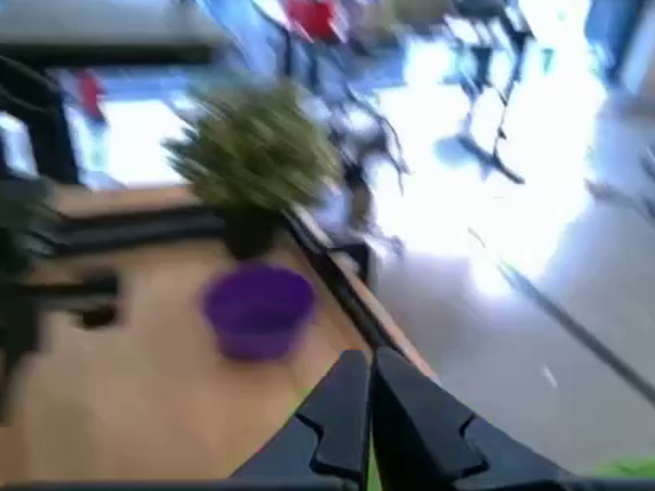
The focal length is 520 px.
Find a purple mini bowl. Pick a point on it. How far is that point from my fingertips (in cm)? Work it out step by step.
Where the fingertips would meet: pixel (374, 369), depth ≈ 10.9 cm
Purple mini bowl: pixel (258, 301), depth ≈ 56.6 cm
Ahead = object depth − fingertip depth = 56.6 − 10.9 = 45.7 cm
Right of the fingertips ≈ -8.2 cm
Down from the fingertips ≈ 0.4 cm
Straight-line distance = √(ahead² + right² + down²) = √(45.7² + (-8.2)² + 0.4²) = 46.4 cm
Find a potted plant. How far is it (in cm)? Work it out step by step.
Location: (255, 162)
Opposite edges: (211, 92), (288, 208)
Size in pixels = √((288 − 211)² + (208 − 92)²) = 139 px
Physical size ≈ 14.2 cm
Depth = focal length × physical size ÷ size in pixels = 520 × 14.2 ÷ 139 = 53.1 cm
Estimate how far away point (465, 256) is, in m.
2.31
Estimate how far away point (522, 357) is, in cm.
179.8
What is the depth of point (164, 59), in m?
1.01
